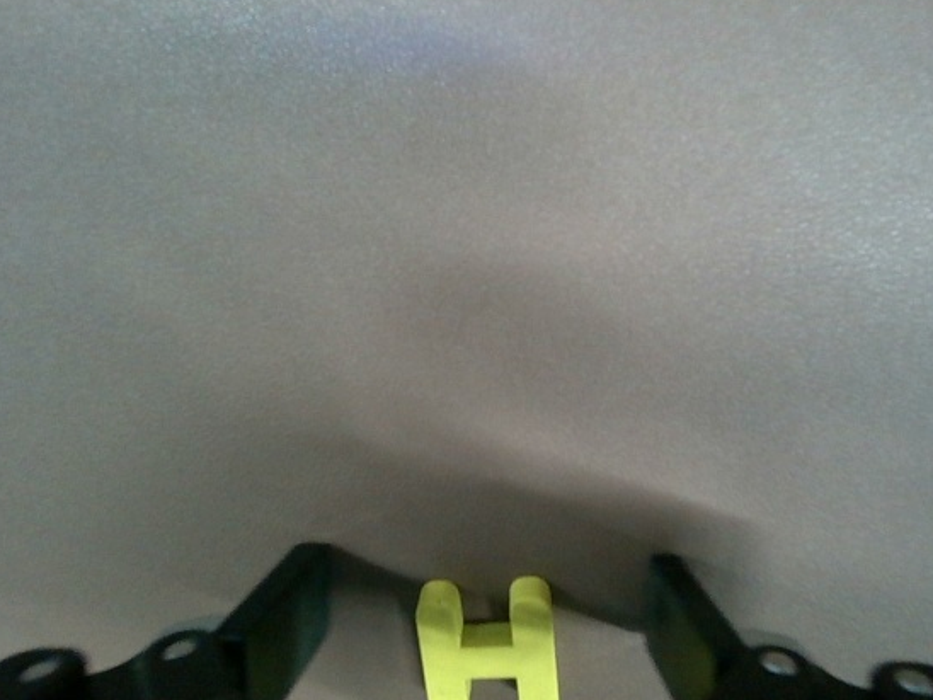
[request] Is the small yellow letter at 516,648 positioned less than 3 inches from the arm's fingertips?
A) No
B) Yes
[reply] B) Yes
